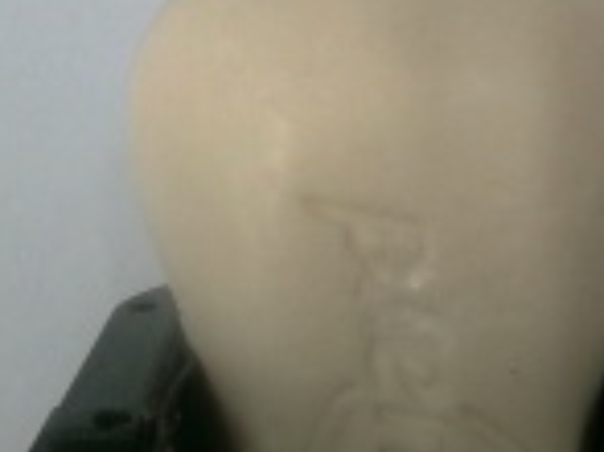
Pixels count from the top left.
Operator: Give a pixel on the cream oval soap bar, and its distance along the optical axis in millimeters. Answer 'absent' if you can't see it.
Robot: (412,334), 63 mm
